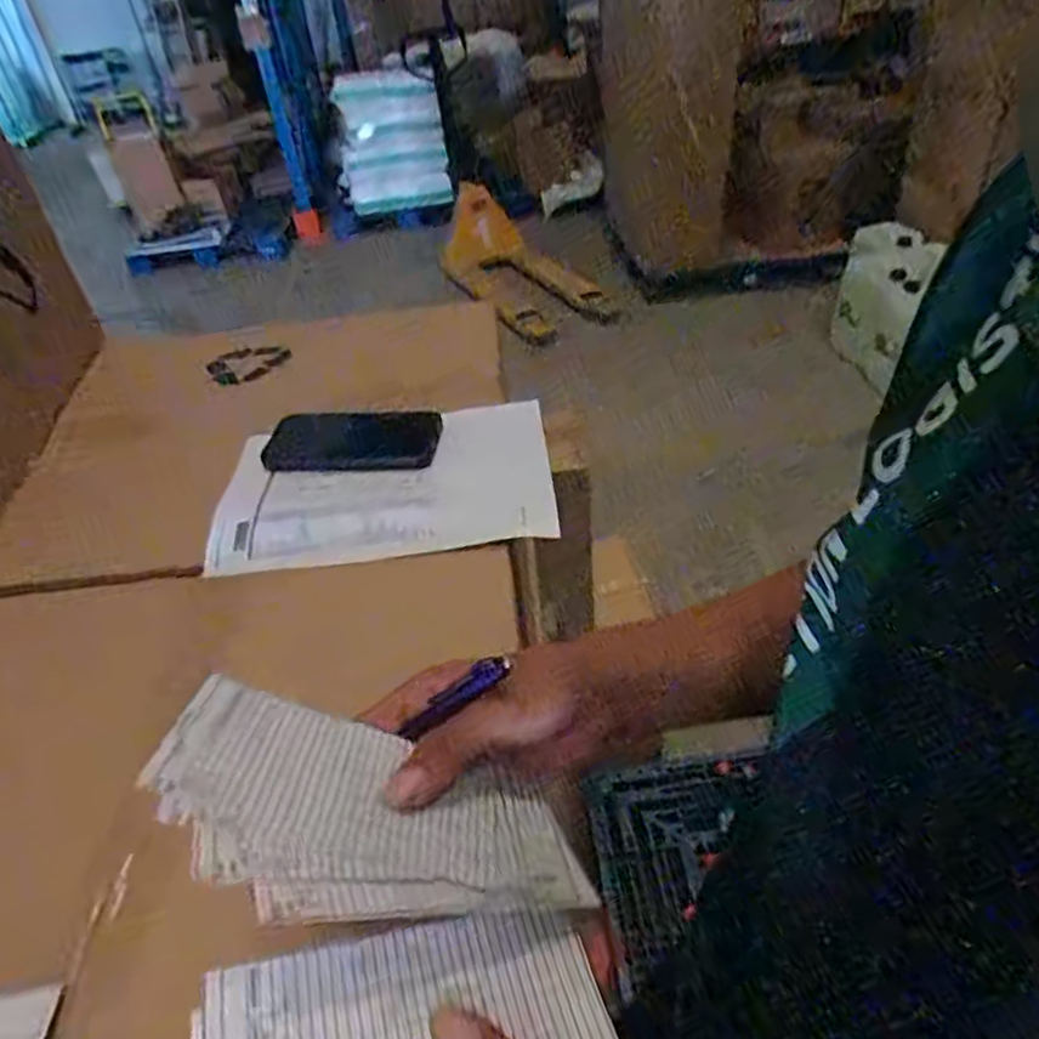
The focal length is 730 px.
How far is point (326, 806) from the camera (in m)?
0.30
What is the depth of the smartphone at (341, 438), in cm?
71.8
